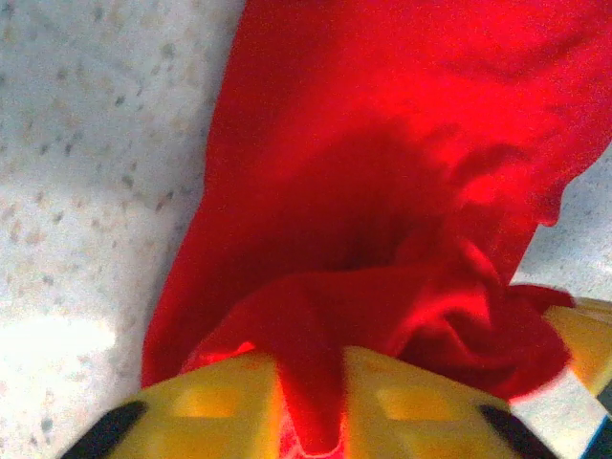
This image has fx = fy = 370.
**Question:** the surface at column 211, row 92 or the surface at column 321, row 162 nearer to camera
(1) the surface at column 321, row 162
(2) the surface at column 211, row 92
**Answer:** (2)

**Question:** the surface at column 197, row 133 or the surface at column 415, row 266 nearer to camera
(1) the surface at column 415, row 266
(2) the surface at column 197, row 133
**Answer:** (2)

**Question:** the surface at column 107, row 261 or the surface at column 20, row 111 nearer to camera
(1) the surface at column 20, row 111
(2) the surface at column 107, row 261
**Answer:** (1)

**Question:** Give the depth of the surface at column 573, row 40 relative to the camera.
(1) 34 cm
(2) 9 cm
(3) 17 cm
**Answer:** (3)

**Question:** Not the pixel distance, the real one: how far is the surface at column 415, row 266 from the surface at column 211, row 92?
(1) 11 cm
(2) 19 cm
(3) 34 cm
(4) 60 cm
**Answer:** (1)

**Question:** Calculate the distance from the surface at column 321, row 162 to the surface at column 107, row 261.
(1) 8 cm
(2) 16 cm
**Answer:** (1)

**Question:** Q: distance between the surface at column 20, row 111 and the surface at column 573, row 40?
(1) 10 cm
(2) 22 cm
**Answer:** (2)

